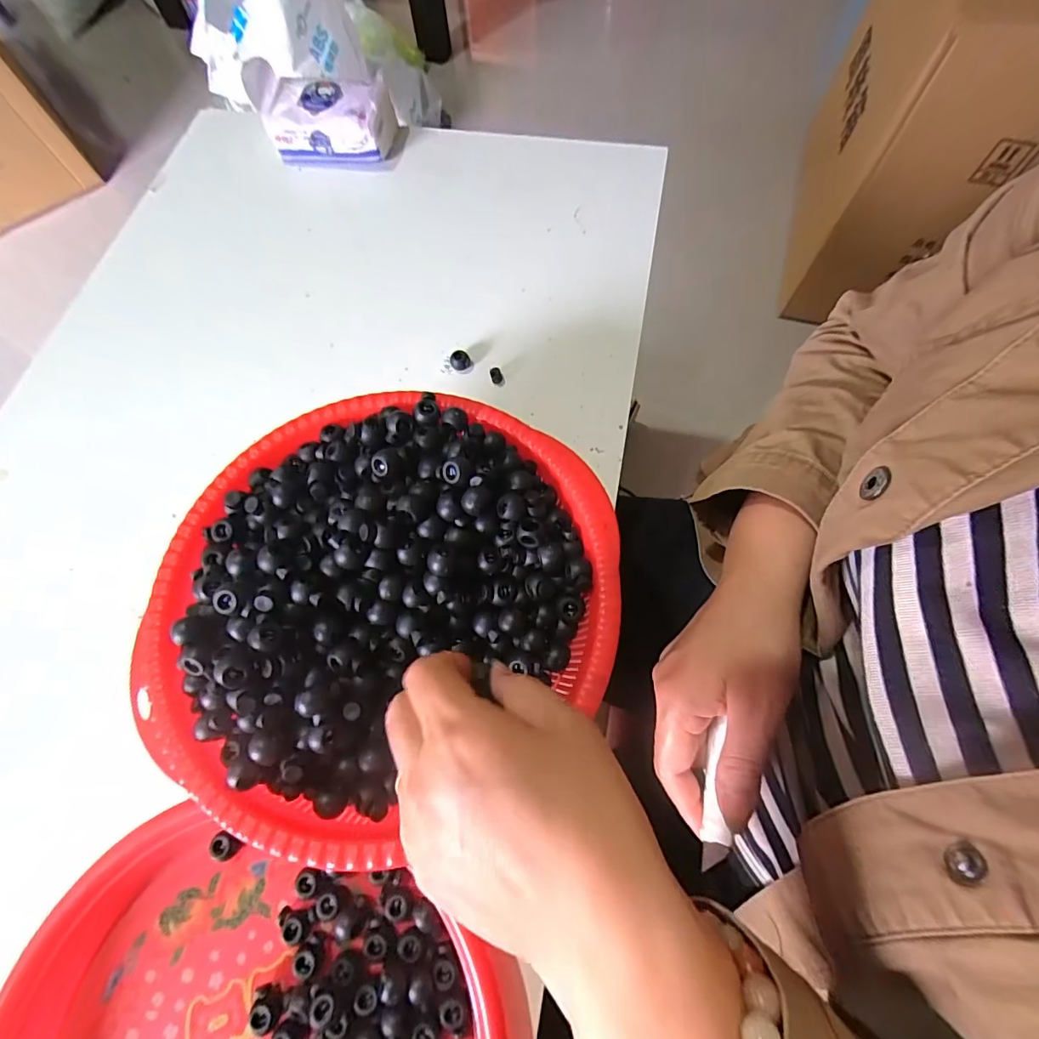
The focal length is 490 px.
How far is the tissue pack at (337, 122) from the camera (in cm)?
48.5
